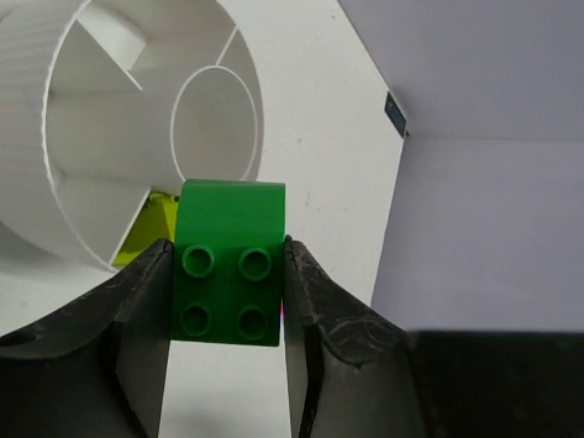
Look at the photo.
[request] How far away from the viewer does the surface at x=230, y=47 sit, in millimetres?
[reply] 271 mm
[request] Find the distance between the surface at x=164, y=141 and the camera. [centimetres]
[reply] 19.7 cm
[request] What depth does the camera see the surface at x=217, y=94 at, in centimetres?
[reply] 23.6 cm
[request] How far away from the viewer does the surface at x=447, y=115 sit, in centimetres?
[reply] 78.0 cm
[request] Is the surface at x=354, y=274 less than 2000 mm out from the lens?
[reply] Yes
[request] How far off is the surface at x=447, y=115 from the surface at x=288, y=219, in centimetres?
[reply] 39.4 cm
